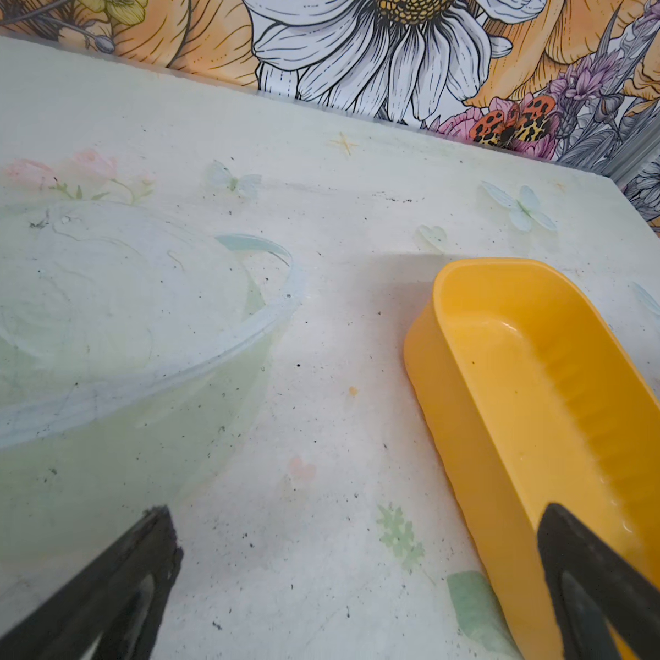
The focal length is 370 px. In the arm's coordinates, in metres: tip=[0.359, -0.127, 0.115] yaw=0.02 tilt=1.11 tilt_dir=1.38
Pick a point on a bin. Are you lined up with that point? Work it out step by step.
Bin: at (559, 400)
Spot straight below the gripper: (274, 558)
Gap right in the image ≈ 0.225 m
Gap up in the image ≈ 0.113 m
Image right, in the arm's axes = (cos(yaw), sin(yaw)) = (cos(0.02), sin(0.02)) = (1.000, 0.020)
Image up, in the arm's axes = (-sin(yaw), cos(yaw)) = (-0.020, 1.000)
Move = gap right * image right + gap up * image up = 0.225 * (1.000, 0.020) + 0.113 * (-0.020, 1.000) = (0.223, 0.118) m
New position = tip + move = (0.359, -0.127) + (0.223, 0.118) = (0.582, -0.009) m
Length of the move = sqrt(0.223^2 + 0.118^2) = 0.252 m
Lined up (within 0.02 m)? 0.252 >= 0.02, so no
